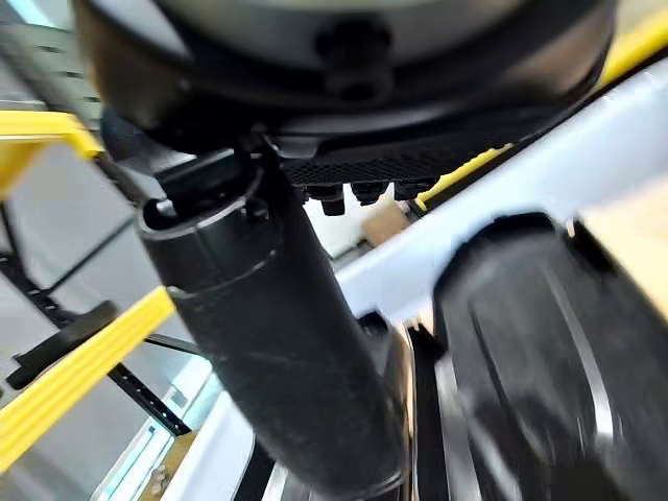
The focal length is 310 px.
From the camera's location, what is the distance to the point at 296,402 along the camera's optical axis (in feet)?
0.222

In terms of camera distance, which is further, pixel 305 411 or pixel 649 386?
pixel 649 386

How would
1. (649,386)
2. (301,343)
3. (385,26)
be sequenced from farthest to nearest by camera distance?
1. (649,386)
2. (301,343)
3. (385,26)

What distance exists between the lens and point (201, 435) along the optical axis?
26.9cm

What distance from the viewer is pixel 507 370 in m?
0.158

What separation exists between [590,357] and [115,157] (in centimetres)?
18.4

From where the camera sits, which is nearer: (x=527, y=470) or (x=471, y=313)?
(x=527, y=470)

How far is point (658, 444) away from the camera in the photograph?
108mm

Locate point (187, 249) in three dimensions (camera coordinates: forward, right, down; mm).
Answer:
(54, -25, -2)

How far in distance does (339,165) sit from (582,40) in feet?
0.143

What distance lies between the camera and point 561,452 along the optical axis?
4.88 inches

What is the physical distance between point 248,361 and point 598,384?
0.147 meters

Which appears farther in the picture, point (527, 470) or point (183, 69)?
point (527, 470)

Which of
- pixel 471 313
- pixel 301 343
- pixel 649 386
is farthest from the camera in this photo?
pixel 471 313

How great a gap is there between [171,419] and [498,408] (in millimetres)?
889

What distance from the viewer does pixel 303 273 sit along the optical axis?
0.201ft

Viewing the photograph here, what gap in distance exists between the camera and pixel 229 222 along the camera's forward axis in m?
0.053

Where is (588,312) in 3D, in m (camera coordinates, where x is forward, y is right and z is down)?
(0.152, 0.124, 0.025)

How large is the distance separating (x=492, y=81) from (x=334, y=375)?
0.061 m

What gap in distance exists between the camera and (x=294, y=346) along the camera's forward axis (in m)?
0.063

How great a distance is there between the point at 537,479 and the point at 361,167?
0.142 meters

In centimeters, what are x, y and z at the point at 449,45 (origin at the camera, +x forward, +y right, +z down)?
(4.5, 1.6, -3.1)

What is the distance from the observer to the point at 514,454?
135 mm
